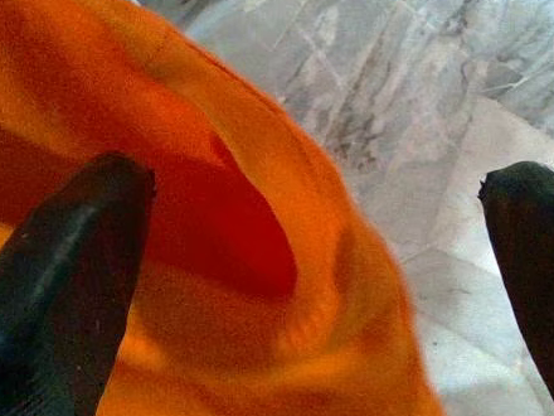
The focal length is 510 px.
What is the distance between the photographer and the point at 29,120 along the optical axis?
3.92 inches

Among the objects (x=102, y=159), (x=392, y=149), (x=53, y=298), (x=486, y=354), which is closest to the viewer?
(x=53, y=298)

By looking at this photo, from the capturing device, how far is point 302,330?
0.109m

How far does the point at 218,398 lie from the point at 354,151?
3.452 ft

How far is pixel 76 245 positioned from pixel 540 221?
0.071 metres

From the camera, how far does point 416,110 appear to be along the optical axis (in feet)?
3.770

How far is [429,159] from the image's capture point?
3.470 ft

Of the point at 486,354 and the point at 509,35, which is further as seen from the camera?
the point at 509,35

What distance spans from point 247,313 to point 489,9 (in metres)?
1.388

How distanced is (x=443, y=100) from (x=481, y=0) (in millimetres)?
380

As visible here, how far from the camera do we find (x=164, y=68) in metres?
0.097

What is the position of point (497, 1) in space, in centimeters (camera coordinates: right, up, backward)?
(57.3, 53.4, -127.5)

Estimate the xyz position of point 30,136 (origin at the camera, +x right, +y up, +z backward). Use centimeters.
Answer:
(-4.8, 1.4, -10.0)

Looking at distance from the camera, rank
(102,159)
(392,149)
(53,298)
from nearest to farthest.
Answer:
(53,298)
(102,159)
(392,149)

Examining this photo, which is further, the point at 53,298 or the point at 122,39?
the point at 122,39

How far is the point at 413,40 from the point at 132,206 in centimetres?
133.6

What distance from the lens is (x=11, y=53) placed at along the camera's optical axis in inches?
3.77

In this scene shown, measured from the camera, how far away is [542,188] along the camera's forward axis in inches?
3.32

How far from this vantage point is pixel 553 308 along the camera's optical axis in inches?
3.15

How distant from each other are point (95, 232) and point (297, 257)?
44mm

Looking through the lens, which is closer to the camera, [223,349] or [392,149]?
[223,349]

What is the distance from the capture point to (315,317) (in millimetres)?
109

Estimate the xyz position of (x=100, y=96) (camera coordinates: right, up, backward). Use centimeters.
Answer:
(-3.5, 2.2, -9.9)
